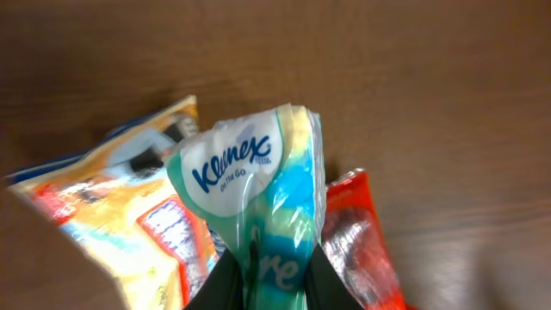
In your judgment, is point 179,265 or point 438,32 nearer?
point 179,265

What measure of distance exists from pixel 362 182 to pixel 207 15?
21.2cm

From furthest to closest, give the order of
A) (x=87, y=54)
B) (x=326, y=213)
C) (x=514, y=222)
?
(x=514, y=222)
(x=87, y=54)
(x=326, y=213)

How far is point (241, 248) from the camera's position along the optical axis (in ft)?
0.26

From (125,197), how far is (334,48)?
8.88 inches

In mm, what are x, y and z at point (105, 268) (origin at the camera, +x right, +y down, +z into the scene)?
(-144, 95, 234)

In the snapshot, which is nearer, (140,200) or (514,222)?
(140,200)

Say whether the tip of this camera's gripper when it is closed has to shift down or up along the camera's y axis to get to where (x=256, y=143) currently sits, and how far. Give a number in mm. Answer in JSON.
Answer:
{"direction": "up", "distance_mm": 37}

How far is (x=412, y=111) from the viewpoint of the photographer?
0.902ft

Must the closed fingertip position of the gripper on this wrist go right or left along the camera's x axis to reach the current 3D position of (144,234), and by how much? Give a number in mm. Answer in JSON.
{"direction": "left", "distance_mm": 94}

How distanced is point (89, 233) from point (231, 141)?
0.17 meters

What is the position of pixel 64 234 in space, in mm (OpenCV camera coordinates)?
(-179, 67, 234)

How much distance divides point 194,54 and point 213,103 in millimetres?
51

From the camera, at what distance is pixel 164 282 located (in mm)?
210

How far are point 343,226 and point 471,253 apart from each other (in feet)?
0.48

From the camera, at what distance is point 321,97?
0.27 meters

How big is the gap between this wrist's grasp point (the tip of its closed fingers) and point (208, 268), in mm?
107

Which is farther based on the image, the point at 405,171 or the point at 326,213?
the point at 405,171

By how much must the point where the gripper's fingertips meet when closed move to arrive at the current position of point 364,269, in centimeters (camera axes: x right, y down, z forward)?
(6.9, 5.3, 11.7)

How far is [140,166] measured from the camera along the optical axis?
19.0 cm

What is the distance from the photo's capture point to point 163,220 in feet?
0.65

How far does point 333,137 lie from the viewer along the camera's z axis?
265 millimetres

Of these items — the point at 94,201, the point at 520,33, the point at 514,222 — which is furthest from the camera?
the point at 520,33

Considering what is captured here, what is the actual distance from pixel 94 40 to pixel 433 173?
34.3cm

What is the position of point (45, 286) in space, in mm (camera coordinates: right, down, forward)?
(-191, 108, 229)

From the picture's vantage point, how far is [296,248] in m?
0.07

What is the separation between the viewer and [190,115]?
8.40 inches
